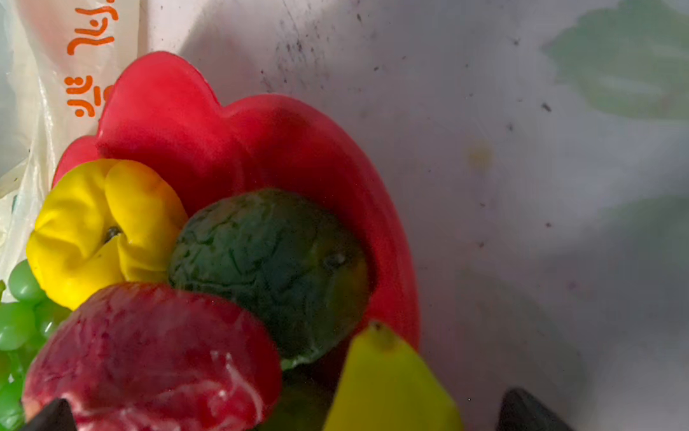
How far away from the viewer does point [551, 167] sit in inches? A rough figure will do. 5
Give me the direct distance from point [28, 350] to point [462, 0]. [inches] A rough figure will do. 8
Compute the depth of point [184, 419] in camera coordinates. [inches] A rough figure will do. 4
Am I right that point [231, 35] is closer to the camera than point [462, 0], or not? Nope.
Camera distance of point [28, 350] in inches? A rough figure will do. 6
